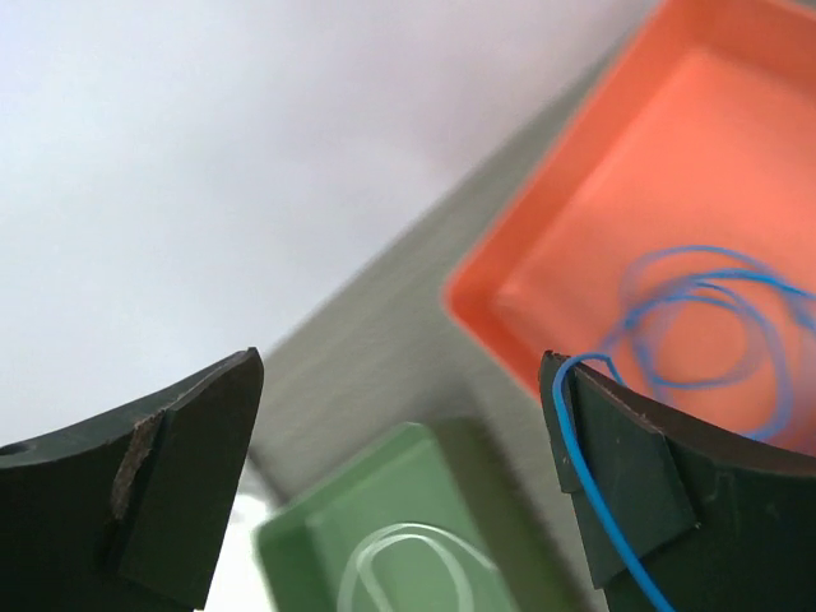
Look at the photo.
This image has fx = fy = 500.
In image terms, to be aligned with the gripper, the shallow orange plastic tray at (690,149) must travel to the left.
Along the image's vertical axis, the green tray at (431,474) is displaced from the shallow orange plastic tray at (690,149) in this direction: down.
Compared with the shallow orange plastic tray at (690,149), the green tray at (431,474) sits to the left in the photo.
